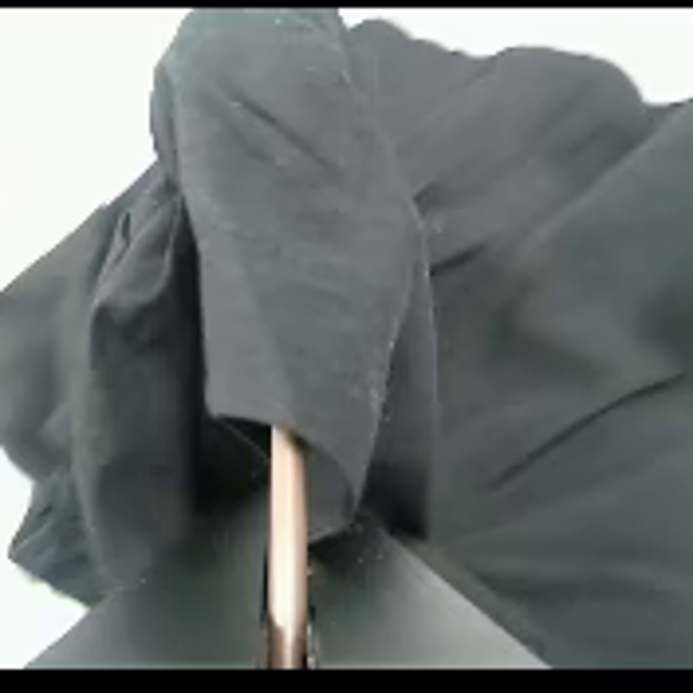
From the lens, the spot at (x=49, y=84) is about 0.93 m away.
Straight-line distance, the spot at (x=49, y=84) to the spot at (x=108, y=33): 0.10 m.
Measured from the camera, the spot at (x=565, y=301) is 0.47 m away.
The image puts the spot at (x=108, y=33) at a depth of 0.98 m.
